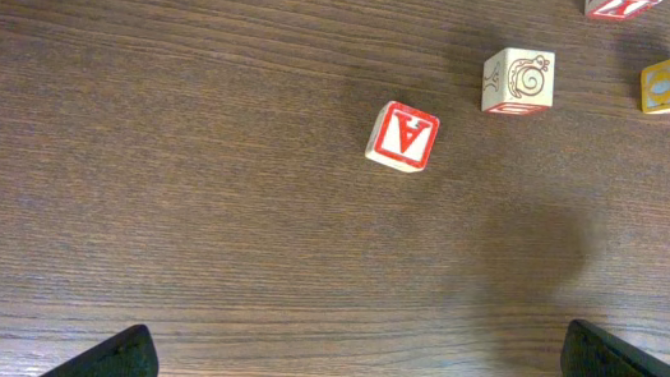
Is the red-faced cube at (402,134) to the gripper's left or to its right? It's right for the red-faced cube at (402,134).
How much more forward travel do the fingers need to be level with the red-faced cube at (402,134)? That'd be 14.5 centimetres.
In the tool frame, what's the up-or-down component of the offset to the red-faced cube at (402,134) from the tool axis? About 0.5 centimetres up.
